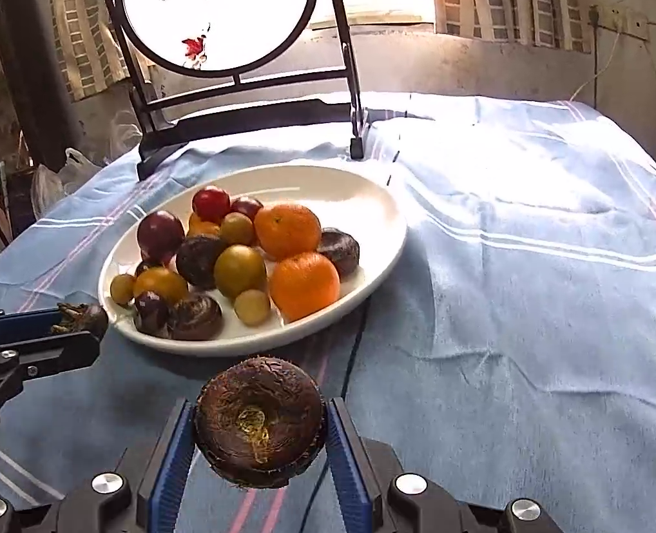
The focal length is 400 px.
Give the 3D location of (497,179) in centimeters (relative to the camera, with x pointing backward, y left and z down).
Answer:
(-41.5, -19.3, -10.0)

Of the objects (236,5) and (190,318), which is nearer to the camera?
(190,318)

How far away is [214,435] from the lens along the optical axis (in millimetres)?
102

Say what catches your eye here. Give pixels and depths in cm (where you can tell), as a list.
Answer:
- thin black cable (351, 362)
- white plate (377, 192): 34.7 cm

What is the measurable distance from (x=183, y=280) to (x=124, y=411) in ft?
0.354

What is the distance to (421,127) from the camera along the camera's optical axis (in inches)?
22.47

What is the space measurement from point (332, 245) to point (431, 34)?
1.045 meters

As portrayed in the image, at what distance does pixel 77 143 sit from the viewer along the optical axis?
1452mm

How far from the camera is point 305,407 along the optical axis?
108mm

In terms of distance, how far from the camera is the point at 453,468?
6.56 inches

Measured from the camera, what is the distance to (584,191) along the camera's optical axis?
375 mm

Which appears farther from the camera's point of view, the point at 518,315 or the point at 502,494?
the point at 518,315

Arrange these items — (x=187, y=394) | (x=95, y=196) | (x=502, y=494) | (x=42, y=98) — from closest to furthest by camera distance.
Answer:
(x=502, y=494) → (x=187, y=394) → (x=95, y=196) → (x=42, y=98)

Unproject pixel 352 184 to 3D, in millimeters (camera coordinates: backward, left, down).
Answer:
(-374, -25, -78)

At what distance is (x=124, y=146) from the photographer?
46.94 inches

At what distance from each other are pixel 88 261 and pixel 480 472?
1.287ft

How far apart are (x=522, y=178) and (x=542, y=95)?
845mm

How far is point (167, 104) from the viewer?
1.863 feet
